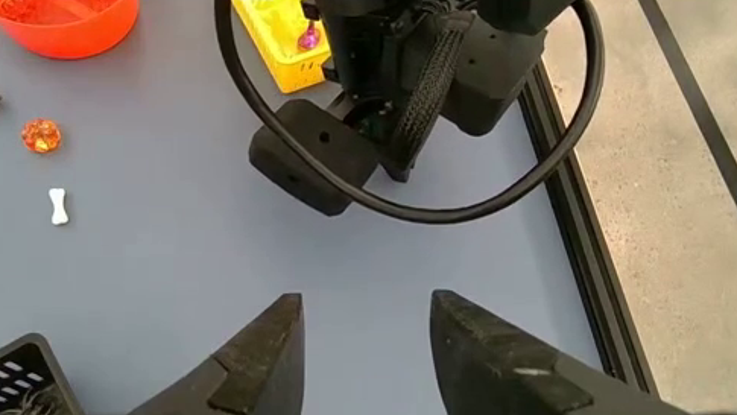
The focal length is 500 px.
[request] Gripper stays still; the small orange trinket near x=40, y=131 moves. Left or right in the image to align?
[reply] right
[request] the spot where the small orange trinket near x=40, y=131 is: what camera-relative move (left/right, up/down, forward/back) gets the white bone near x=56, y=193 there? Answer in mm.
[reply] left 16 mm, up 43 mm, forward 9 mm
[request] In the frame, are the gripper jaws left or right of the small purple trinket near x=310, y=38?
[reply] right
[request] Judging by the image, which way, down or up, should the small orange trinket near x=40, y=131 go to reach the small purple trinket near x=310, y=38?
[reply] up
